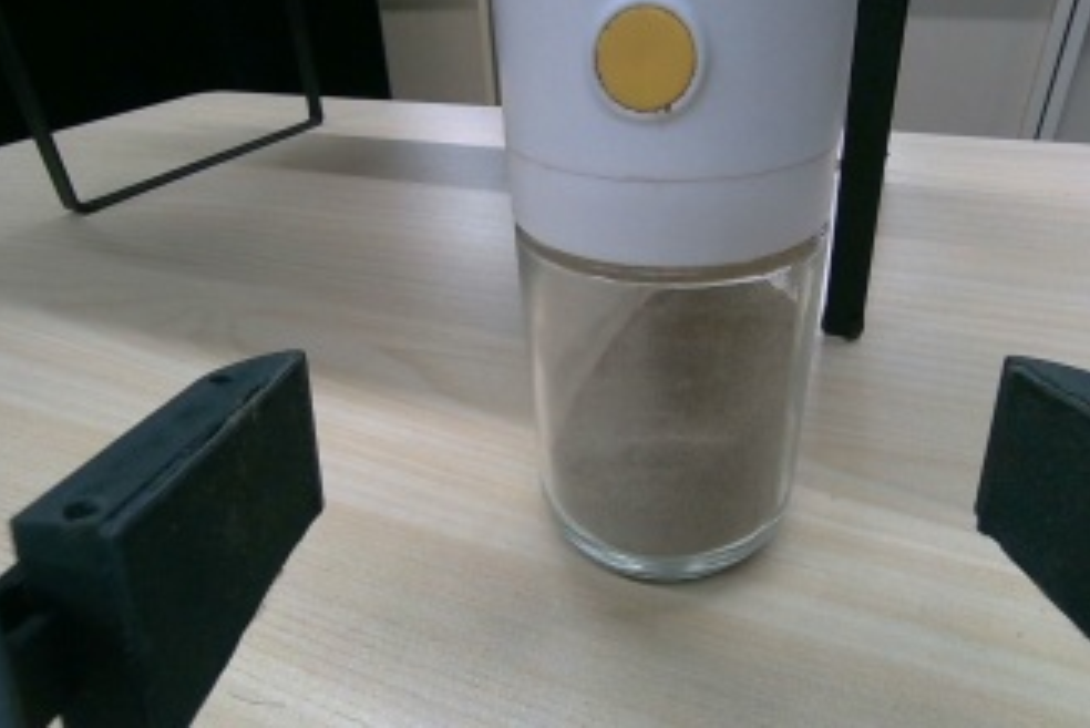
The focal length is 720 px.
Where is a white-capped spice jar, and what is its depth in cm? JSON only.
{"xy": [669, 264], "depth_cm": 12.4}
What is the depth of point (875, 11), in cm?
19.1
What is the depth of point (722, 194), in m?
0.118
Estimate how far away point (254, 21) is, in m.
1.192
